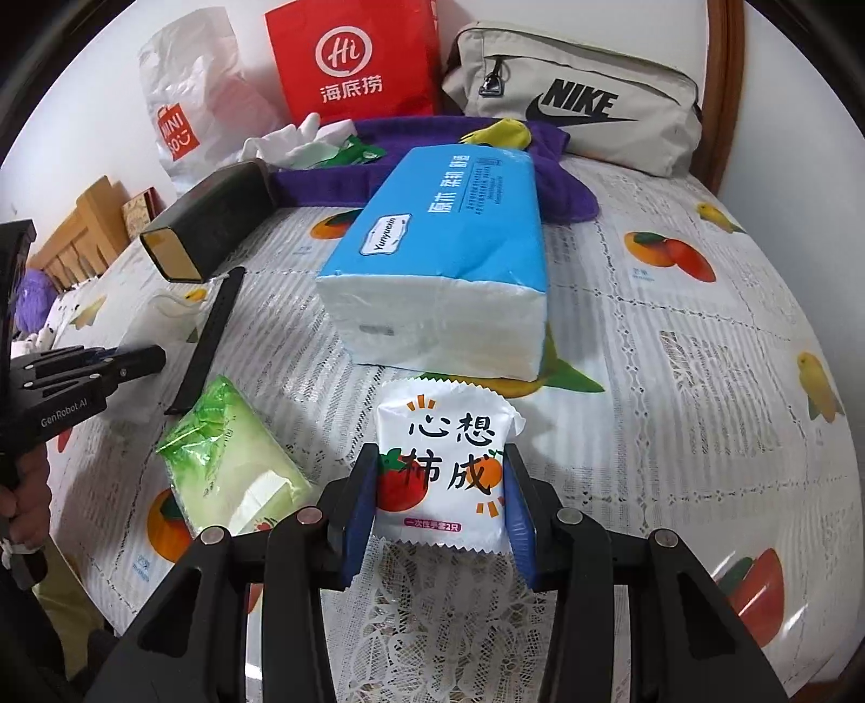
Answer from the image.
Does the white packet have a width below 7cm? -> Yes.
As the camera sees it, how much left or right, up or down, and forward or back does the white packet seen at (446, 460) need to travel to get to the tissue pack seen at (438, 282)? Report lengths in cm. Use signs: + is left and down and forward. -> [+0.3, -6.1, -0.1]
